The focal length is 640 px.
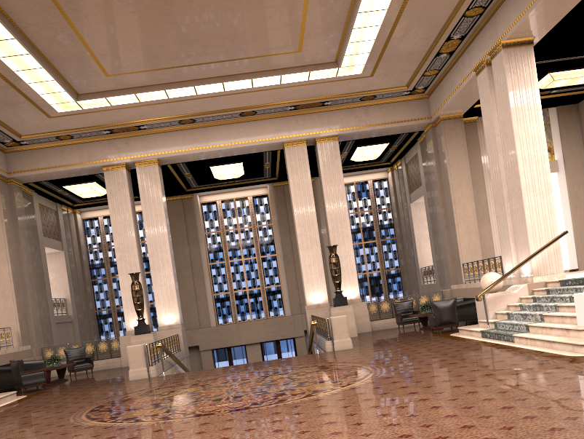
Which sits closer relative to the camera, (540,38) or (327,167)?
(540,38)

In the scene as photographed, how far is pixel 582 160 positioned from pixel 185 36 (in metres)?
13.6

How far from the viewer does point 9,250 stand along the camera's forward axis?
1961 centimetres

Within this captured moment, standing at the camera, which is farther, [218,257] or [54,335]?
[218,257]

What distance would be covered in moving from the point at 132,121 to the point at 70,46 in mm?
5356

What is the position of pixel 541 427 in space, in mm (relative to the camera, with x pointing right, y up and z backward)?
(2076, -1719, -5149)

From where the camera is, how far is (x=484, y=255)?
2074 centimetres

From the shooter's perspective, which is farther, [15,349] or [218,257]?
[218,257]

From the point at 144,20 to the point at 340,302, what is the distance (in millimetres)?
9388

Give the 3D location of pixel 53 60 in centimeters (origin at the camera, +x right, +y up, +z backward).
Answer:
(-537, 355, -1504)

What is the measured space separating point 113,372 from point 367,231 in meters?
13.7

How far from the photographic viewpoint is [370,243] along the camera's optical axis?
92.1ft

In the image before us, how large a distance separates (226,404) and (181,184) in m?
17.6

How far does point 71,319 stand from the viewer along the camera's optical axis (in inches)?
966

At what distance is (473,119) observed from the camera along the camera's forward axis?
21276mm

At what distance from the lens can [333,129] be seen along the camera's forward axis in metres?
20.9

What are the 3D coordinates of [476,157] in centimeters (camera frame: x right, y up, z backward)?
(594, 197, -2114)

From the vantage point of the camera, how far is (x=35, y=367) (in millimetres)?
17793

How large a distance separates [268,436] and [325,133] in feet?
50.7

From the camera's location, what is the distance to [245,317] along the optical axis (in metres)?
27.5

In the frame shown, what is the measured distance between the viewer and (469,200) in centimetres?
2022

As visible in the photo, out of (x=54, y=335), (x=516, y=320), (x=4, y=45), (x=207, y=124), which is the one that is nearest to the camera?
(x=516, y=320)

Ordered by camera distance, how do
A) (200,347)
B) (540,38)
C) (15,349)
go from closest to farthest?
(540,38) < (15,349) < (200,347)
